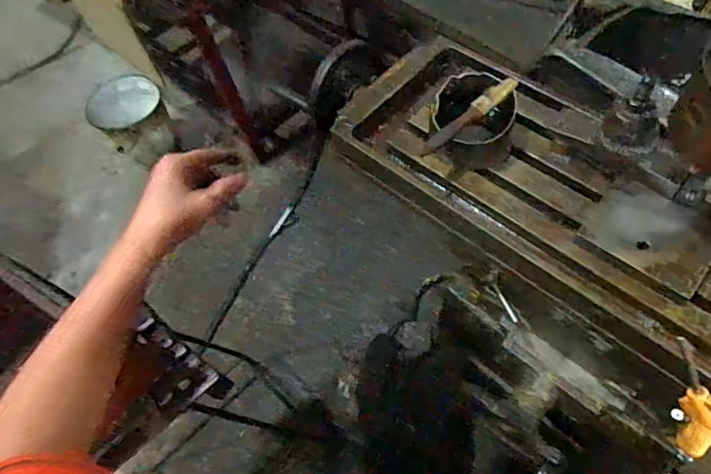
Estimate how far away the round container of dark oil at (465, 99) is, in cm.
58.6
